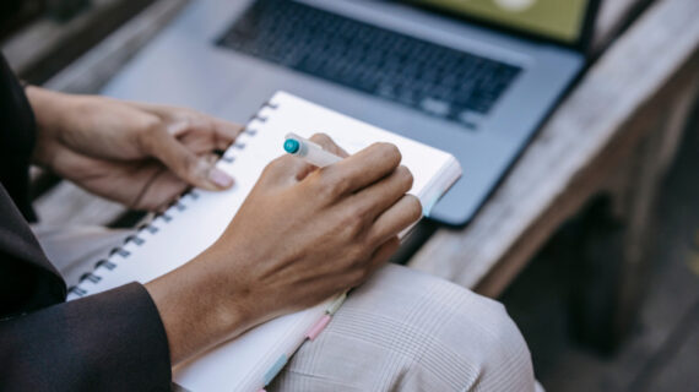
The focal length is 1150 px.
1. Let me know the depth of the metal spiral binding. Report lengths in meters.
0.668
